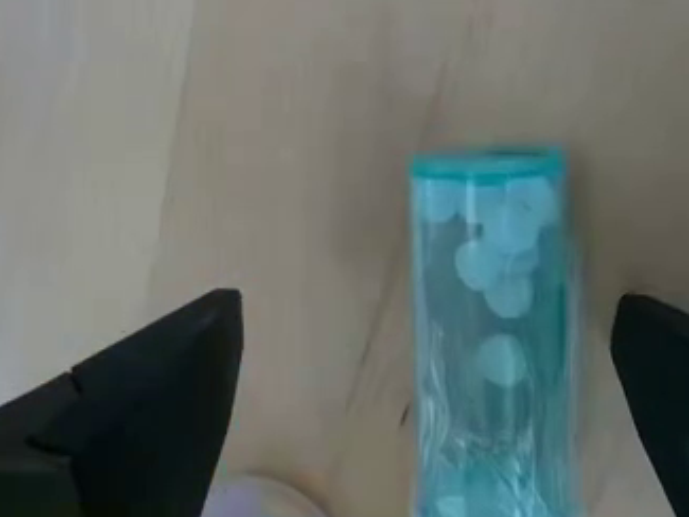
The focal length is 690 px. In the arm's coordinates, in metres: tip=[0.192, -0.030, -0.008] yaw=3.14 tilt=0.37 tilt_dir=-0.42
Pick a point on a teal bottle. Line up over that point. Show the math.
Teal bottle: pixel (492, 361)
Going straight down, the gripper lands at: (432, 331)
Gap right in the picture ≈ 0.011 m
Gap up in the picture ≈ 0.002 m
Picture right, in the arm's axes = (cos(yaw), sin(yaw)) = (cos(3.14), sin(3.14)) = (-1.000, 0.002)
Picture up, in the arm's axes = (-sin(yaw), cos(yaw)) = (-0.002, -1.000)
Move = gap right * picture right + gap up * picture up = 0.011 * (-1.000, 0.002) + 0.002 * (-0.002, -1.000) = (-0.011, -0.002) m
New position = tip + move = (0.192, -0.030) + (-0.011, -0.002) = (0.181, -0.032) m
Distance to move = sqrt((-0.011)^2 + (-0.002)^2) = 0.011 m
Lined up before the move (within 0.02 m)? 0.011 < 0.02, so yes
